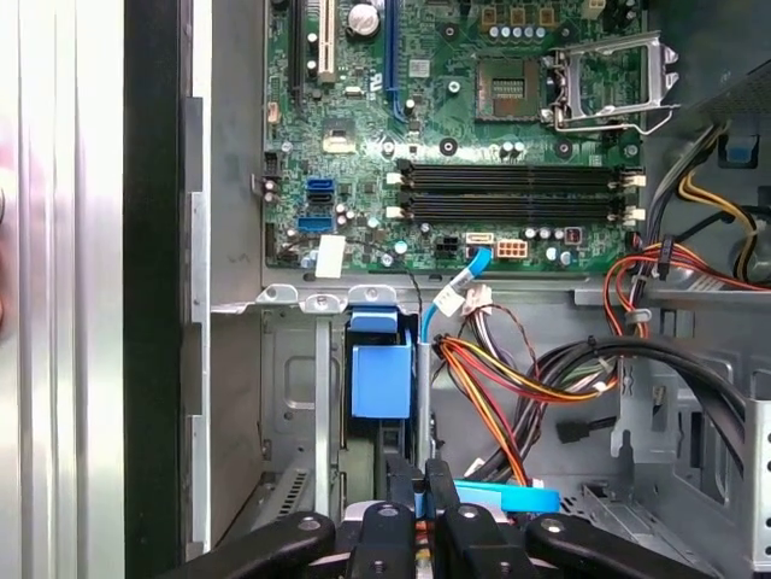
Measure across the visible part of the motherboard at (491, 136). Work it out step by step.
Actual size ≈ 24.9 cm
Edges: (264, 136), (640, 136)
Size in the image = 640 - 264 = 376 px
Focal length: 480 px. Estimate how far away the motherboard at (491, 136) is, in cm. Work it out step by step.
Distance = focal length · actual size / size in the image = 480 · 24.9 / 376 = 31.8 cm
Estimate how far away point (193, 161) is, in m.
0.16
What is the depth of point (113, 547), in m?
0.34
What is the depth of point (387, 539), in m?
0.10
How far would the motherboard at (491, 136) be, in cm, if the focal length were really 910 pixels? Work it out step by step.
Distance = focal length · actual size / size in the image = 910 · 24.9 / 376 = 60.3 cm
